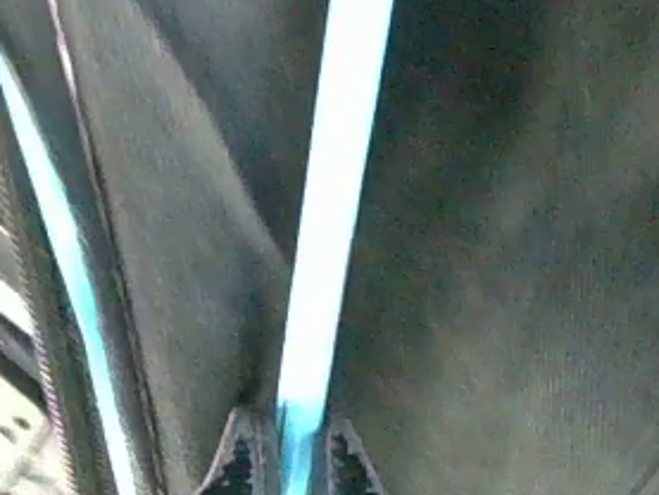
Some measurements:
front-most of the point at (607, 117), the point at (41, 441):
The point at (607, 117)
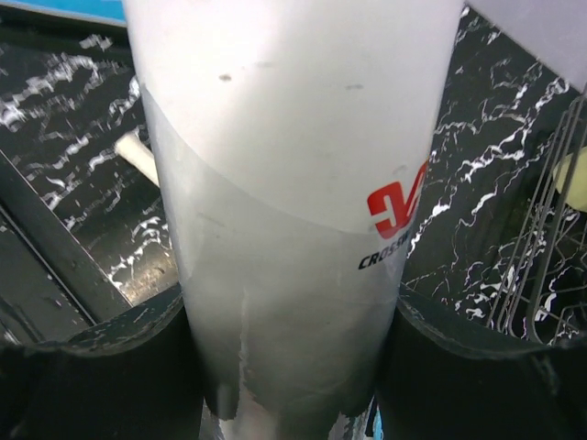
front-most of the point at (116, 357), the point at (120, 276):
The point at (116, 357)
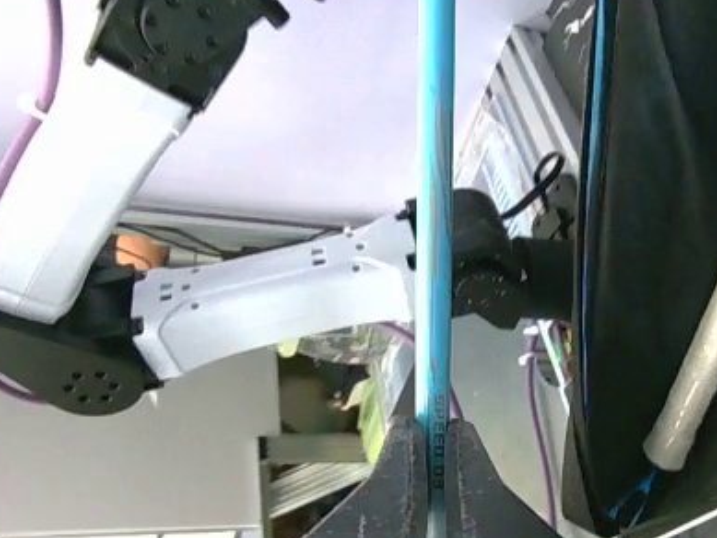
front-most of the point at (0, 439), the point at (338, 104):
The point at (338, 104)
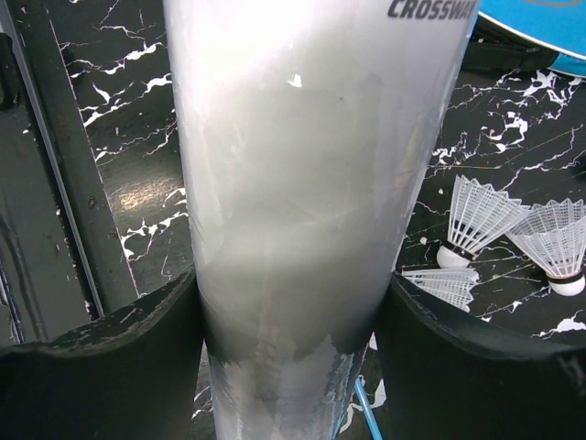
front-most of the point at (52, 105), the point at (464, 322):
The point at (464, 322)
